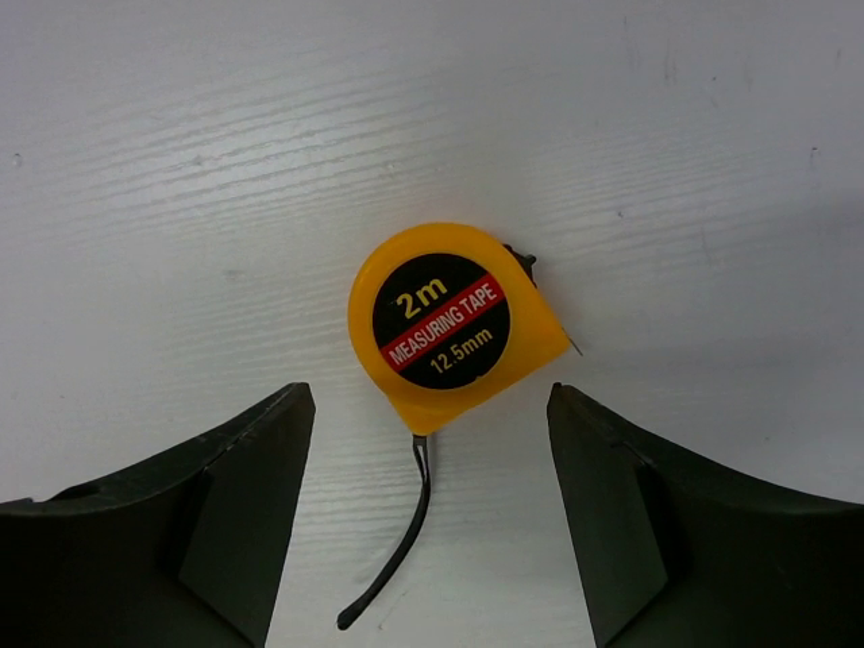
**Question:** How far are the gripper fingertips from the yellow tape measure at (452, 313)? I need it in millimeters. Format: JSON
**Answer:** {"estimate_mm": 24}

